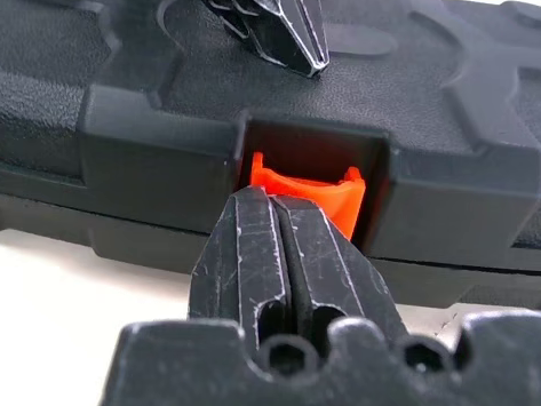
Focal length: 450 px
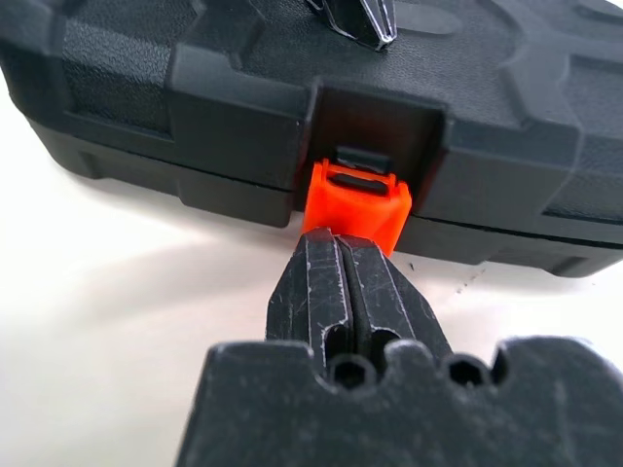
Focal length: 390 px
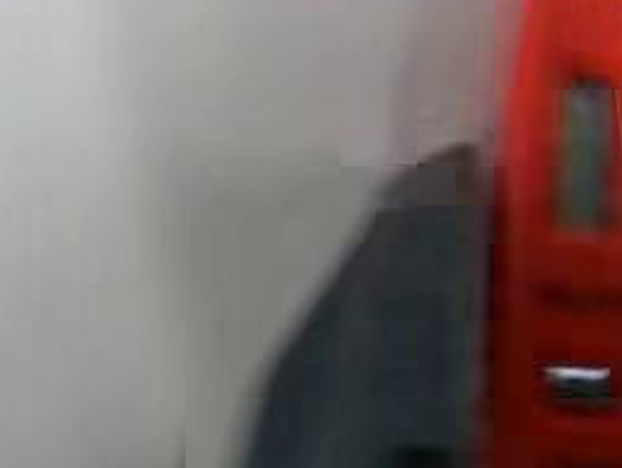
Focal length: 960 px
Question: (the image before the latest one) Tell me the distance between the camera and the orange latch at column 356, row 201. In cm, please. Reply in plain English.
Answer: Looks like 9.7 centimeters.

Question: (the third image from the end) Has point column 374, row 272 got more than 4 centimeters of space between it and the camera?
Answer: Yes

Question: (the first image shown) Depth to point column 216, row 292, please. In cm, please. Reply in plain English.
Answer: That's 6.5 centimeters.

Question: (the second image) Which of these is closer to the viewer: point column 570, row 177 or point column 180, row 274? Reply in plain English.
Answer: Point column 570, row 177 is closer to the camera.

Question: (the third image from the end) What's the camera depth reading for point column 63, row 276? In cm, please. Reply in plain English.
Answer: It's roughly 14.1 centimeters from the lens.

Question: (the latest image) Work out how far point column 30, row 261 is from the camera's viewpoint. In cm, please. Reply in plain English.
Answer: 10.6 centimeters or so.

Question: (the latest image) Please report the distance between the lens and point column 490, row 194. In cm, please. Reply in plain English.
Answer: That's 9.2 centimeters.

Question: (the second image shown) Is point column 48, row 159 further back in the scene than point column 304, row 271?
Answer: Yes

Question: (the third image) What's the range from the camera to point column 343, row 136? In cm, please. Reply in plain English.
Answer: Roughly 10.5 centimeters from the viewpoint.

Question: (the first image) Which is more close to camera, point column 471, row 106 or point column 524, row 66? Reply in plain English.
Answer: Going with point column 471, row 106.

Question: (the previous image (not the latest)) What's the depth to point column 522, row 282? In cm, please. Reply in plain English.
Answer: About 14.6 centimeters from the camera.

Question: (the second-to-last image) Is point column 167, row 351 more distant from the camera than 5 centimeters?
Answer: Yes

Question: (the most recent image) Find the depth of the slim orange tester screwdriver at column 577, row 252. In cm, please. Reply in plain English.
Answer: It's roughly 8.9 centimeters from the lens.

